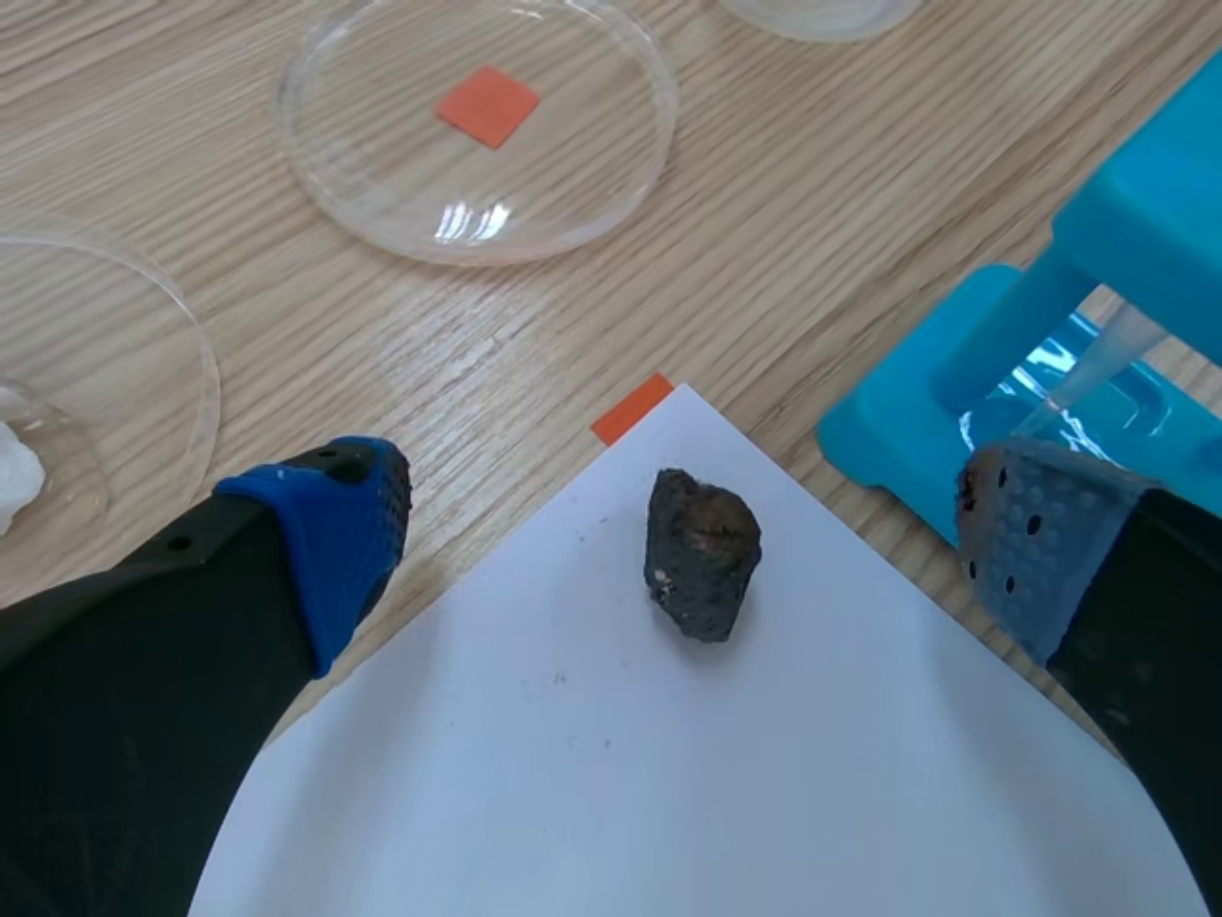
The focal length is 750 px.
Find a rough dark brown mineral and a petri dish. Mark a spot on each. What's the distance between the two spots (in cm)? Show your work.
Rough dark brown mineral: pixel (701, 539), depth ≈ 11.7 cm
Petri dish: pixel (396, 176), depth ≈ 16.8 cm
Gap across the image ≈ 9.9 cm
Depth gap = 16.8 − 11.7 = 5.1 cm
Distance = √(gap across the image² + depth gap²) = √(9.9² + 5.1²) = 11.1 cm
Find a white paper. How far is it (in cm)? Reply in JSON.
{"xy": [541, 755], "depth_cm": 12.1}
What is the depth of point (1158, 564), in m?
0.081
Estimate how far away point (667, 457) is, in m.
0.145
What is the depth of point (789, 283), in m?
0.165
